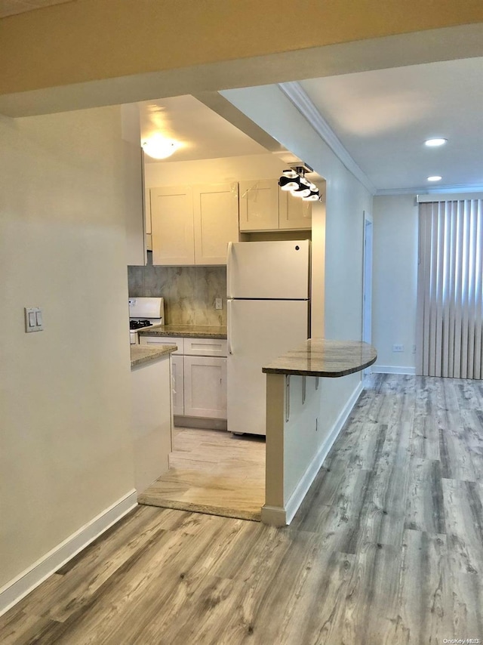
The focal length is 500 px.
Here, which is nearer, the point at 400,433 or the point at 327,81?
the point at 327,81

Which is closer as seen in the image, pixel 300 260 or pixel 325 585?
pixel 325 585

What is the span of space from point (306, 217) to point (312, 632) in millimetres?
3103

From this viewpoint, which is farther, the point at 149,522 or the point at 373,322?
the point at 373,322

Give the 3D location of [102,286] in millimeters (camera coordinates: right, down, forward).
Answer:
(-724, -187, 2586)

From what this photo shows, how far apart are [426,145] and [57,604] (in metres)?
4.15

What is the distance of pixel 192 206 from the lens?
179 inches

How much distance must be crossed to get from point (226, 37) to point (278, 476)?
212 centimetres

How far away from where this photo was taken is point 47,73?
1646 mm

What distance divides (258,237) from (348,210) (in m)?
0.94

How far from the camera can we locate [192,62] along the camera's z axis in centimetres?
148

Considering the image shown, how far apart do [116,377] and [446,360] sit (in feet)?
16.9

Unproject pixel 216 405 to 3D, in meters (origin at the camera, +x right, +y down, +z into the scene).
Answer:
(-0.22, 0.75, 4.51)

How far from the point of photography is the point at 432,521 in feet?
9.14

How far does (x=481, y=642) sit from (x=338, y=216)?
323 centimetres

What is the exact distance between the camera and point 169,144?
154 inches

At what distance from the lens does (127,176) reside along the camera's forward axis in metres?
2.80

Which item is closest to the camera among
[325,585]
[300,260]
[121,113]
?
[325,585]

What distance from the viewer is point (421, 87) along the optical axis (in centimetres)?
288

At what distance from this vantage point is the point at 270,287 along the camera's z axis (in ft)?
13.5

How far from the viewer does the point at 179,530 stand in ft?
8.80

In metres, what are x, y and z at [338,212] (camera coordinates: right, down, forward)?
(0.84, -0.95, 4.30)

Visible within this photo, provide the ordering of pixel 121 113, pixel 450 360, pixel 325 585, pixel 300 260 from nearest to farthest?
pixel 325 585 → pixel 121 113 → pixel 300 260 → pixel 450 360
